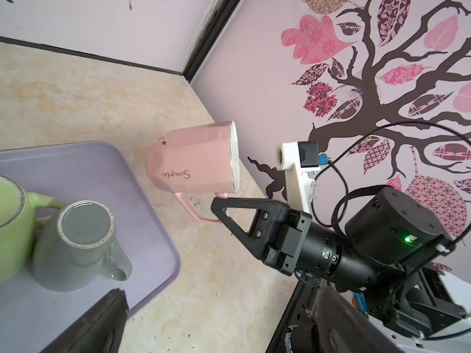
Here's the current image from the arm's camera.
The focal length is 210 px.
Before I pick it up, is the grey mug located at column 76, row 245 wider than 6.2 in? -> Nope.
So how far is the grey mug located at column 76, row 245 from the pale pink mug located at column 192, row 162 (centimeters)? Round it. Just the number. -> 14
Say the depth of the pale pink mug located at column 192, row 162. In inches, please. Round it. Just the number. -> 9
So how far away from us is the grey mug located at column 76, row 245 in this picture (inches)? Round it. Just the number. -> 8
